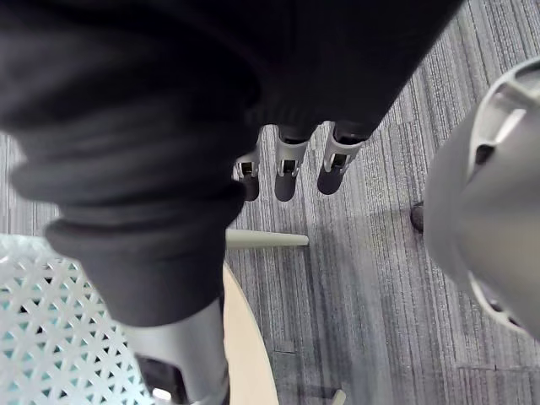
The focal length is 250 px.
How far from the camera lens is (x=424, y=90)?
506mm

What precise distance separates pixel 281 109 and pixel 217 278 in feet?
0.166

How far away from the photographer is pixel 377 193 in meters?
0.537

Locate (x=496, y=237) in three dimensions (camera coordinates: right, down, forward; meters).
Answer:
(0.083, 0.009, 0.090)

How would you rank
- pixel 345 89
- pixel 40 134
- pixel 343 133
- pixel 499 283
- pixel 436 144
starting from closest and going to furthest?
pixel 40 134, pixel 345 89, pixel 499 283, pixel 343 133, pixel 436 144

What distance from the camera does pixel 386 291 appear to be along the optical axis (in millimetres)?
522

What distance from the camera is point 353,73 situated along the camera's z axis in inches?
2.63

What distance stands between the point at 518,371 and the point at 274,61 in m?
0.664

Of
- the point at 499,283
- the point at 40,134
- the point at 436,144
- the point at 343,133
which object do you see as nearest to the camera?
the point at 40,134

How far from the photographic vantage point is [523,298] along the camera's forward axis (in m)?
0.086

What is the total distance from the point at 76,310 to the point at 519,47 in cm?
76.4

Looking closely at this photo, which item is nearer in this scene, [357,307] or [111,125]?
[111,125]

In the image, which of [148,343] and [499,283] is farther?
[499,283]

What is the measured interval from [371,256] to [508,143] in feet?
1.572

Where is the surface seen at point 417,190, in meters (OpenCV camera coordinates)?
(0.305, -0.045, 0.505)

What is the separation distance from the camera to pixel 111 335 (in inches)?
8.73

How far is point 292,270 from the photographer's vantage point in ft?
2.006

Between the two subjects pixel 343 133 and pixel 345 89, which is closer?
pixel 345 89

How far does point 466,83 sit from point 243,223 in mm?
550

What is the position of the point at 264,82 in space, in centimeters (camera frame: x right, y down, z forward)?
(0.0, -3.1, 6.0)

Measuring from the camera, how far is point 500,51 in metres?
0.457

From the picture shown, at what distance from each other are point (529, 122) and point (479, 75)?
1.755 feet

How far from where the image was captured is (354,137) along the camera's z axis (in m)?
0.126
